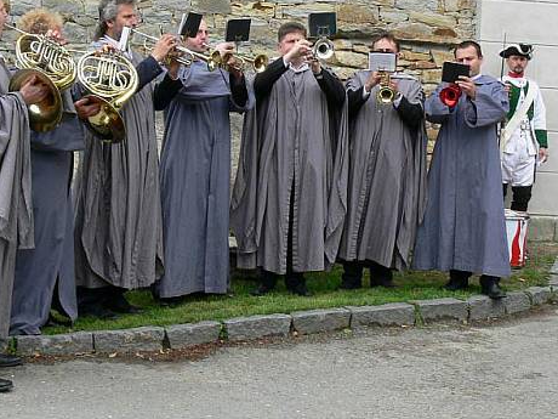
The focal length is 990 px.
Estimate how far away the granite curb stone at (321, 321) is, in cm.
637.5
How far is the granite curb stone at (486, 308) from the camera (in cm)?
691.0
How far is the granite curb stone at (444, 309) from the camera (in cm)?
678.1
